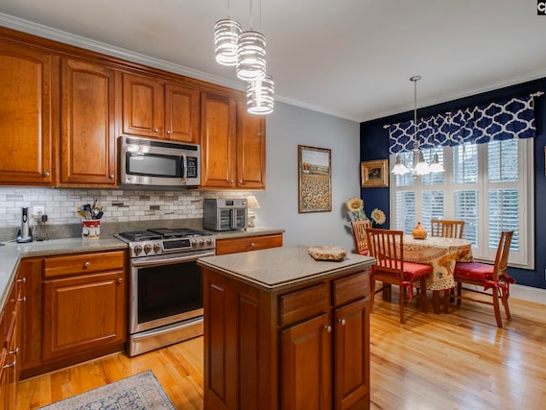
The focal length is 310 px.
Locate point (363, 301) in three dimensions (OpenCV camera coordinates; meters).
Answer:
(0.50, 0.53, 1.74)

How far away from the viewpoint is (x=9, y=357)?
1284 mm

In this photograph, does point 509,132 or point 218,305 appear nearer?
point 218,305

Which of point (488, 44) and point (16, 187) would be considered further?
point (488, 44)

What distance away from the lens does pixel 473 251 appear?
406 centimetres

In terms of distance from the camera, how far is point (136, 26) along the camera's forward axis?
2.37 metres

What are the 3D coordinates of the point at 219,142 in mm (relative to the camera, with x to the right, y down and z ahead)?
(-574, -661, 3258)

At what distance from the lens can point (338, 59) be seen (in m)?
3.06

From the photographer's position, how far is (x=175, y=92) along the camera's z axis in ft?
9.67

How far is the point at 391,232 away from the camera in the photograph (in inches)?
121

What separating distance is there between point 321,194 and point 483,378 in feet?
9.61

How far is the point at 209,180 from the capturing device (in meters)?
3.18

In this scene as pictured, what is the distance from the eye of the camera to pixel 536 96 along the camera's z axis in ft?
11.7

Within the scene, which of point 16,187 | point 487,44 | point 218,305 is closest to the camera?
point 218,305

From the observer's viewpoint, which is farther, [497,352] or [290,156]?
[290,156]

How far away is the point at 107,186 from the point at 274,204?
2073mm

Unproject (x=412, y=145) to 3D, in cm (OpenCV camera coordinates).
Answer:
(203, -87, 464)

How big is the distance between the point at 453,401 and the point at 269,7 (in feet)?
9.28

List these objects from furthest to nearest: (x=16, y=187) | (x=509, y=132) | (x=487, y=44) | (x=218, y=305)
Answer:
1. (x=509, y=132)
2. (x=487, y=44)
3. (x=16, y=187)
4. (x=218, y=305)

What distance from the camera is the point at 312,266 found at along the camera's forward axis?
1586mm

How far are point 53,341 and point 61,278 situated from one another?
0.43 m

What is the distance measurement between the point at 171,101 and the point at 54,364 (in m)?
2.35

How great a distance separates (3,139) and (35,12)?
0.94 metres
